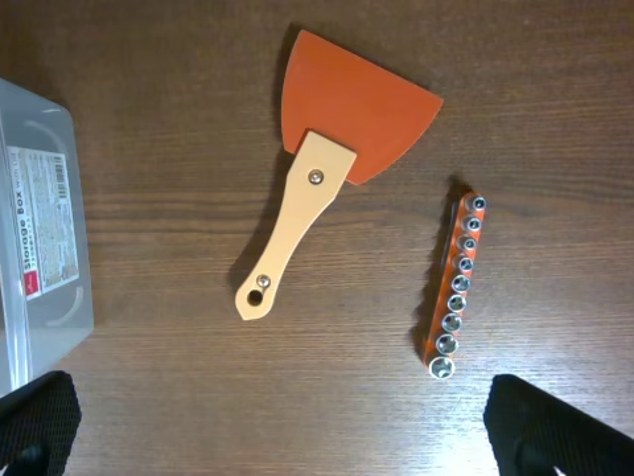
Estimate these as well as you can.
For lining up with the tan wooden handle, which lateral direction is correct for the gripper?
[A] right
[B] left
Answer:
A
Does shifting the gripper rightward move it away from the red scraper?
[A] No
[B] Yes
Answer:
A
what vertical direction in the picture gets the gripper away from the red scraper, down or up?
[A] up
[B] down
Answer:
B
